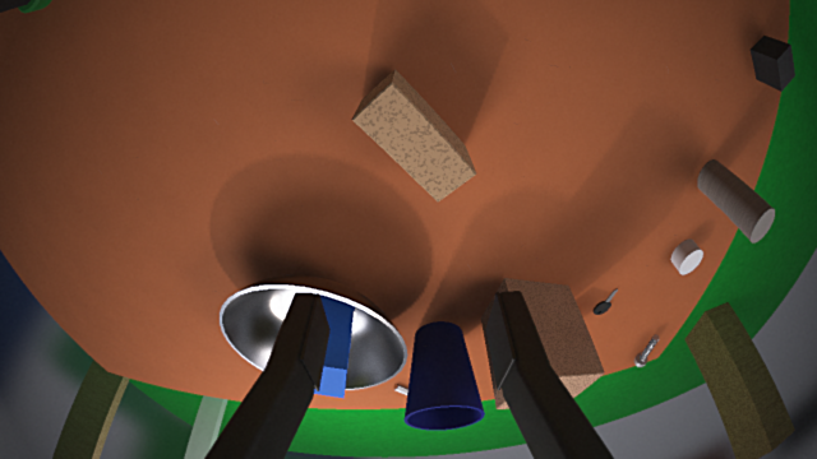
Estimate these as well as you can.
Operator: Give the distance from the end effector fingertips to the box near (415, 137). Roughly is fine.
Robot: about 4 in
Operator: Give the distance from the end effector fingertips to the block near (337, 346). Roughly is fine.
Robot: about 6 in
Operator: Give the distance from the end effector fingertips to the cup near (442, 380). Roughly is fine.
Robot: about 7 in
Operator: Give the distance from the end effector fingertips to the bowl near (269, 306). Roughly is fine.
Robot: about 9 in
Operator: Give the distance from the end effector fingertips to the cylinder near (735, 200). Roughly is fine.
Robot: about 11 in
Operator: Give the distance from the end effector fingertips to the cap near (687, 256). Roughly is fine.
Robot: about 13 in
